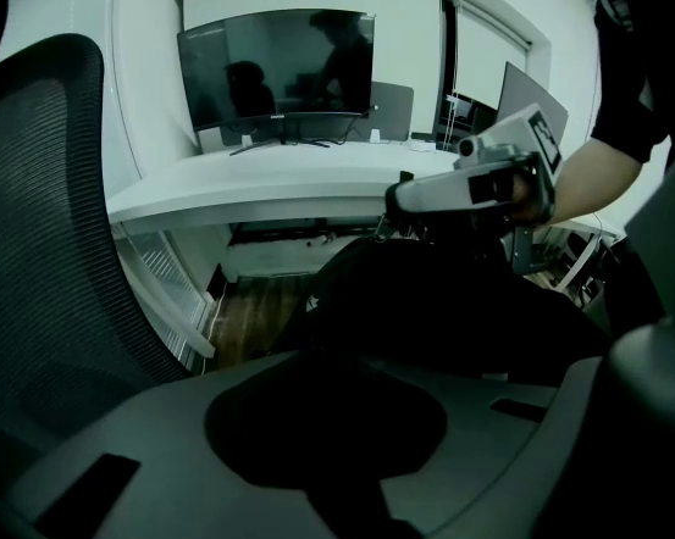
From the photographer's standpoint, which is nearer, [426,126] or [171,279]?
[171,279]

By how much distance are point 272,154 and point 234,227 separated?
1253mm

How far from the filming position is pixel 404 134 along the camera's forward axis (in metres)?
0.739

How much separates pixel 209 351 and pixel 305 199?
3.055 ft

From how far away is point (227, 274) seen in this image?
1.131m

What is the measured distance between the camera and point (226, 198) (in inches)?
9.75

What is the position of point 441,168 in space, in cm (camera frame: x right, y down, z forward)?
(27.7, -26.1, 42.0)

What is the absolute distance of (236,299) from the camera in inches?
42.15

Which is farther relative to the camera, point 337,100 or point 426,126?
point 426,126

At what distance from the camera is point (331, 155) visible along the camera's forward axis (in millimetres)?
446

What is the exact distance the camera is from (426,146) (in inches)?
27.34

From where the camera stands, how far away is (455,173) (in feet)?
0.363

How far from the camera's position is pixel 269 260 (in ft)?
4.180

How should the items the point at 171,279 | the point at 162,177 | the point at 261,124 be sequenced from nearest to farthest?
the point at 162,177 < the point at 261,124 < the point at 171,279

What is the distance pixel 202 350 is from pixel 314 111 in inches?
45.03

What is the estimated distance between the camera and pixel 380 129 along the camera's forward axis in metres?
0.712

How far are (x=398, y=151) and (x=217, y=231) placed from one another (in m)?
1.013

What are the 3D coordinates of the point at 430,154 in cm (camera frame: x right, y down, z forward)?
(38.3, -46.0, 63.7)

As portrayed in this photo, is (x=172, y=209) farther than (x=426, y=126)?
No

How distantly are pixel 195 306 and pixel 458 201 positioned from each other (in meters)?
1.219

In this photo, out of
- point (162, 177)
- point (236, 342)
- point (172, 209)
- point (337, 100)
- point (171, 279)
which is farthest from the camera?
point (236, 342)

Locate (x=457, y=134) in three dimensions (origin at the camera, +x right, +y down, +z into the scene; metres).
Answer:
(0.848, -0.915, 0.992)

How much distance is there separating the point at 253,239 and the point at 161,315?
3.425 feet
